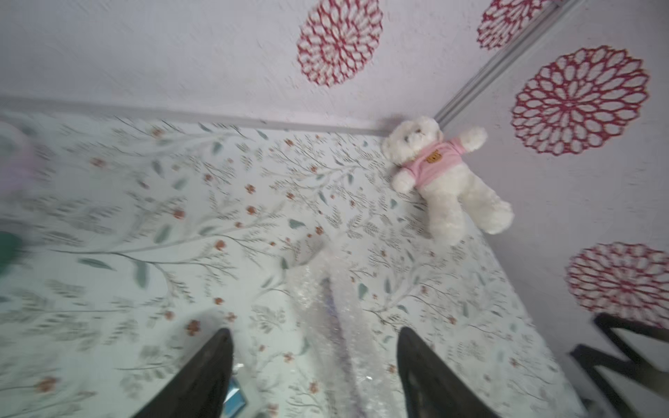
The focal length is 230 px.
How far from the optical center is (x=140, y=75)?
0.358m

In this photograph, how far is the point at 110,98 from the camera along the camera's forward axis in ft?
1.191

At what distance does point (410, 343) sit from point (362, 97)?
57.6cm

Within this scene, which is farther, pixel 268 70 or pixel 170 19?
pixel 268 70

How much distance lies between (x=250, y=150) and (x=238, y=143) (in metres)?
0.023

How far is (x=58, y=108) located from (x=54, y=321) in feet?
0.883

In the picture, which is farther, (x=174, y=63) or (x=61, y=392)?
(x=174, y=63)

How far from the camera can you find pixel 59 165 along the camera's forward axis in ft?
0.966

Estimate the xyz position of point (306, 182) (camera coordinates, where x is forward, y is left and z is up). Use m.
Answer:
(0.450, 0.023, 0.045)

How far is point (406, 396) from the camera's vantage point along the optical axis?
0.280 ft

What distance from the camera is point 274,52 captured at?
15.98 inches

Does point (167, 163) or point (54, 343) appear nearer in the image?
point (54, 343)

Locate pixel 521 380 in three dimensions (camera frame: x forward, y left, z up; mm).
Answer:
(472, -413, -328)

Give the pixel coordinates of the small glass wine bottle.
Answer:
(327, 304)

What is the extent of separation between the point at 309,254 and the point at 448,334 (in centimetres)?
30.3

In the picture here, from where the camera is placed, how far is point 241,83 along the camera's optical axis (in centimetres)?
43.1

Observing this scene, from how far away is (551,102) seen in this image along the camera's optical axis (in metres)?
0.544

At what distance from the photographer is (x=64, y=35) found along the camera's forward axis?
291 millimetres
